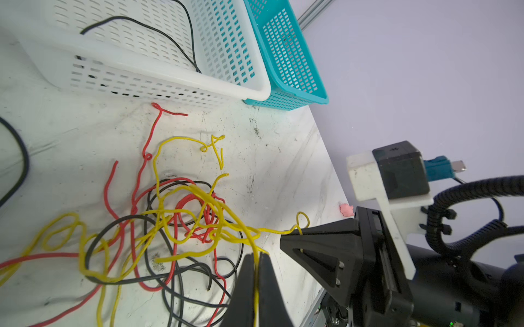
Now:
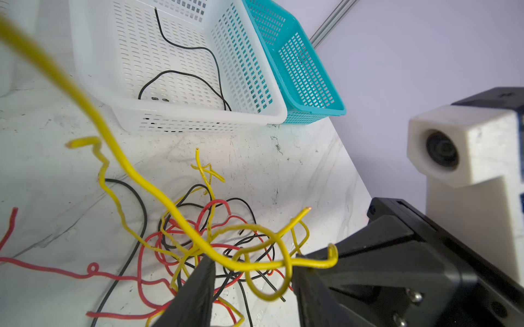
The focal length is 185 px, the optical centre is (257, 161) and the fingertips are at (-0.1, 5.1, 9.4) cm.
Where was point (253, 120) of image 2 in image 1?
[231, 91]
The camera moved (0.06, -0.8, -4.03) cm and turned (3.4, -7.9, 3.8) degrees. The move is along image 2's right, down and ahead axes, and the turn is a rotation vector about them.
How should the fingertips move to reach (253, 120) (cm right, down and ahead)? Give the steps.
In image 1: (231, 91)
Lens distortion: small, but non-square pixels can throw off triangulation
Estimated depth ≈ 25.7 cm
Right of the camera ≈ -0.5 cm
Down from the camera ≈ -5.3 cm
Offset = (right, down, depth) − fingertips = (-0.5, -5.3, 25.7) − (-0.1, 5.1, 9.4) = (-0.4, -10.4, 16.3) cm
Between the fingers? no
